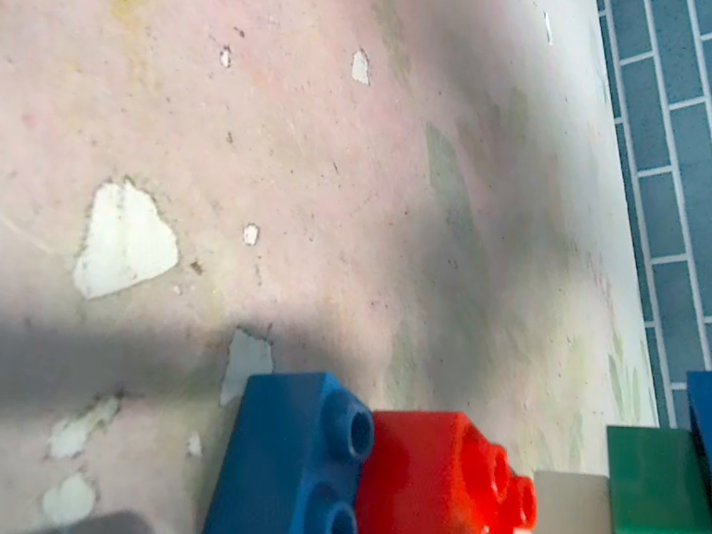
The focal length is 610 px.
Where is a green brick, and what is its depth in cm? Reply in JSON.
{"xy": [662, 519], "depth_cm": 12.9}
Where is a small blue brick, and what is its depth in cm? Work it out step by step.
Position in the image: (281, 522)
Edge pixels: (226, 454), (356, 493)
Size in the image = √((356 − 226)² + (493 − 454)²) = 136 px
True size ≈ 2.3 cm
Distance from the camera = focal length × true size / size in the image = 610 × 2.3 / 136 = 10.3 cm
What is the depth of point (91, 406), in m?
0.089
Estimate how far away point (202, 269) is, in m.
0.111
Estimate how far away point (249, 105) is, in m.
0.129
